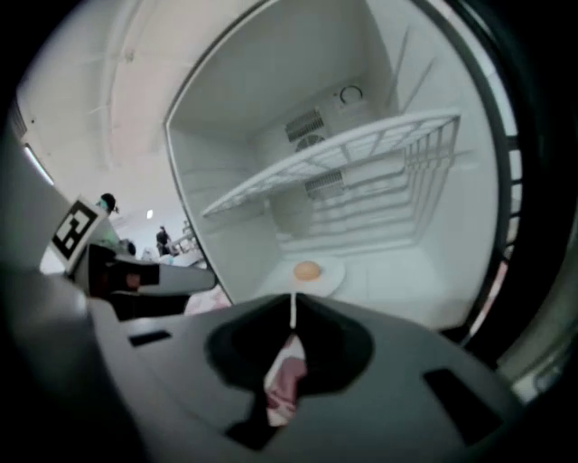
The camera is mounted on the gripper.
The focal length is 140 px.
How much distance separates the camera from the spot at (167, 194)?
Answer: 314.9 cm
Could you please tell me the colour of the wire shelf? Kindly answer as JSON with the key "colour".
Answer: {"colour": "white"}
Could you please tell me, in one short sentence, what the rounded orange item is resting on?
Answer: The rounded orange item is resting on a white plate.
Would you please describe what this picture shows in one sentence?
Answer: A wide-angle view from a gripper's camera shows the open white interior of what looks like a fridge, with a wire shelf above a rounded orange item on a white plate, and a bright room in the background to the left.
